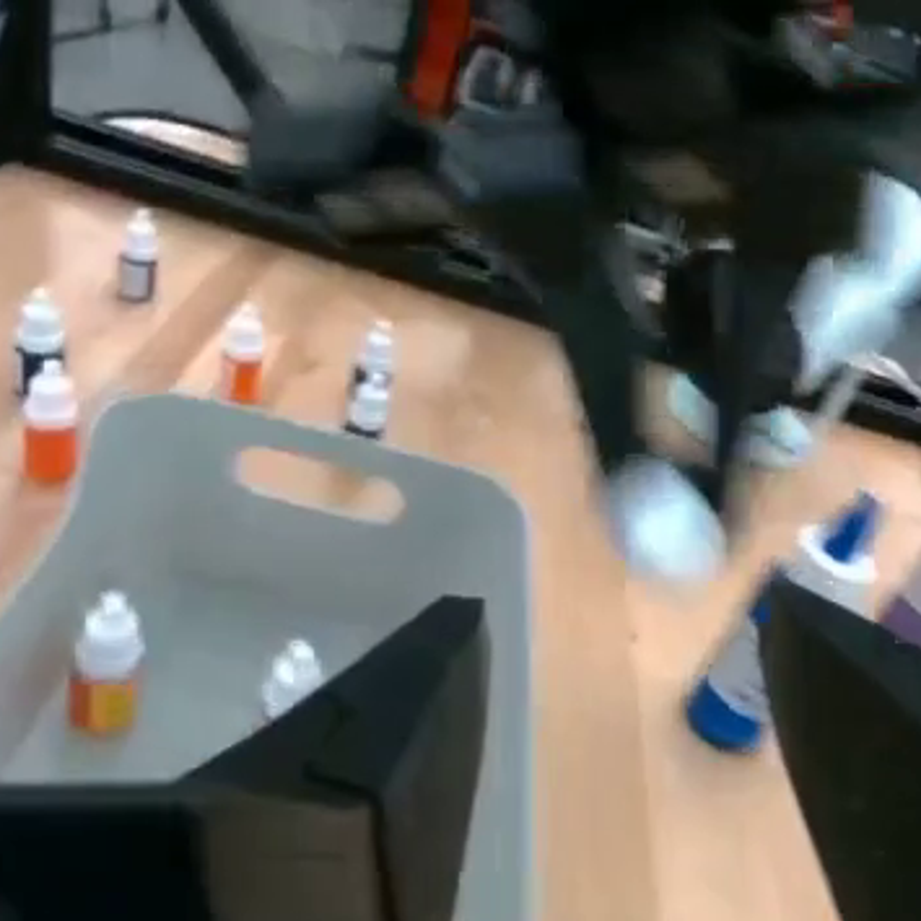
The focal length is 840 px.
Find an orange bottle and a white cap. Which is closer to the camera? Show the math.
Orange bottle: at (50, 403), depth ~ 31.6 cm
White cap: at (112, 639), depth ~ 23.7 cm
Compare the depths: 23.7 < 31.6
Closer: white cap
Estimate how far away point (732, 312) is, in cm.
16.4
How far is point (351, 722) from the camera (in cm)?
6.7
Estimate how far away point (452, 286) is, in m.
0.59
